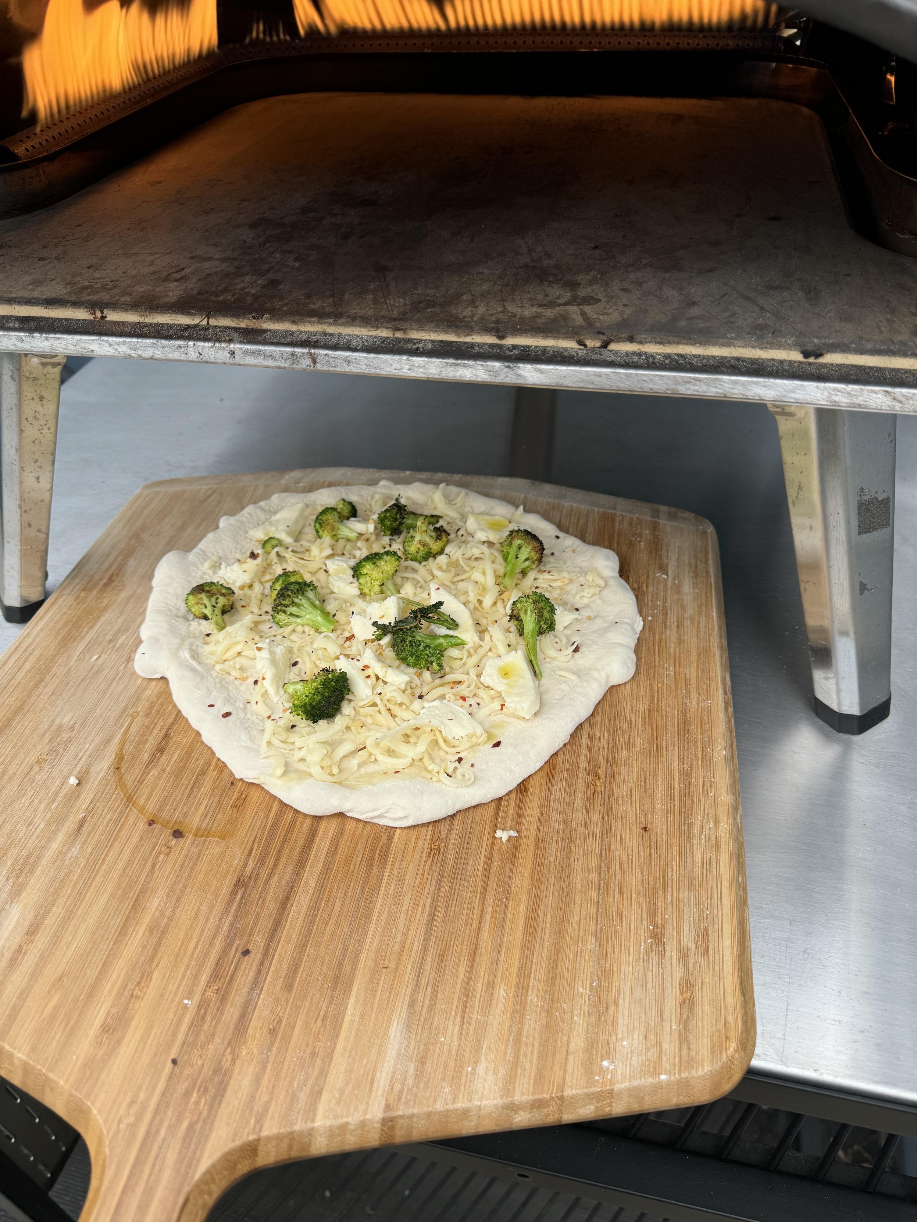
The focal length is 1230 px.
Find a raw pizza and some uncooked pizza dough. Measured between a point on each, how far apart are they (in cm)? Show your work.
Raw pizza: at (389, 647), depth ≈ 67.4 cm
Uncooked pizza dough: at (260, 698), depth ≈ 64.9 cm
Difference across the image ≈ 7.1 cm
Depth difference = 67.4 - 64.9 = 2.5 cm
Total distance = √(difference across the image² + depth difference²) = √(7.1² + 2.5²) = 7.5 cm
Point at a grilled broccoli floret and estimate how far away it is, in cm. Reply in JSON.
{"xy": [533, 622], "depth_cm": 66.5}
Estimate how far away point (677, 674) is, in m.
0.666
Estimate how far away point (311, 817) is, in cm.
60.2
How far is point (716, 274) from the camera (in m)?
0.540
